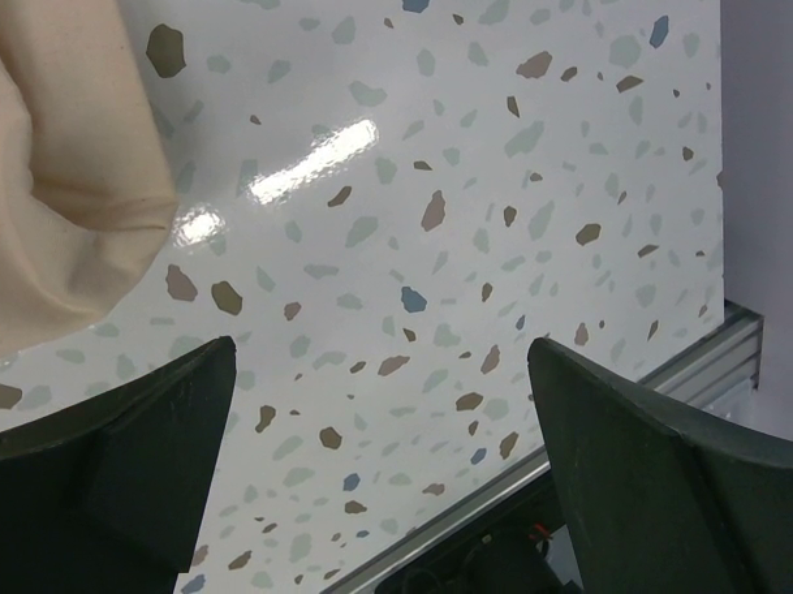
Relative to my gripper, is the cloth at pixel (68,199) on the left or the right?
Left
Forward distance along the gripper's axis, fingertips to the cloth in centimeters? Roughly is fine. Spell it out.
Eight centimetres
